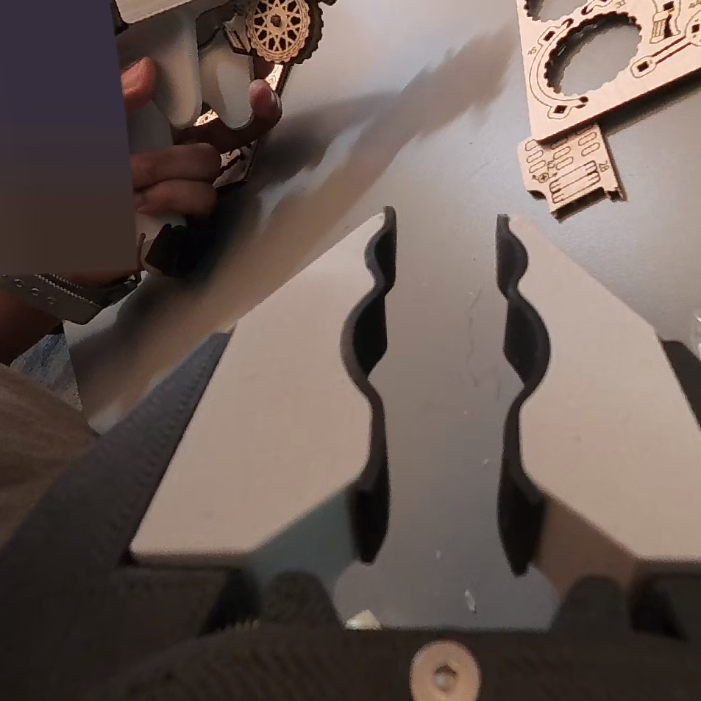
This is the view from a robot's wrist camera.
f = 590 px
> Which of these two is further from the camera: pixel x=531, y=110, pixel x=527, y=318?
Pixel x=531, y=110.
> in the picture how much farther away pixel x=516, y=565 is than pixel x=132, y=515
Around 65mm.
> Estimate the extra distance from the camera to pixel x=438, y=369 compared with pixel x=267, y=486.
Around 112mm.
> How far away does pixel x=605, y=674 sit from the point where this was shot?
Around 51mm.
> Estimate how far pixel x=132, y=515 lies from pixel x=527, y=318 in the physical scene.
Around 63mm.
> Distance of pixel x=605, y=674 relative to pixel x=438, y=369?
Around 139mm.
